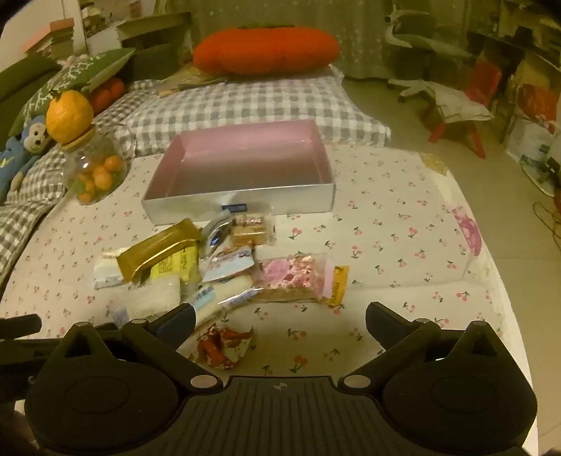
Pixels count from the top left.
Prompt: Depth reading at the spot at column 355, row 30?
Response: around 138.1 cm

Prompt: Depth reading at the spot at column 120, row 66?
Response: around 59.4 cm

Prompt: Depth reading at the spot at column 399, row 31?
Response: around 116.6 cm

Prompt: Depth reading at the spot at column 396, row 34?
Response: around 117.6 cm

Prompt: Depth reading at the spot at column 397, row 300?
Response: around 24.6 cm

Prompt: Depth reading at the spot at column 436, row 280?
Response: around 25.7 cm

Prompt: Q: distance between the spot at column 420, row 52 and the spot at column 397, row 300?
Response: around 193.1 cm

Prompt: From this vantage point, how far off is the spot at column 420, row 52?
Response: around 127.7 cm

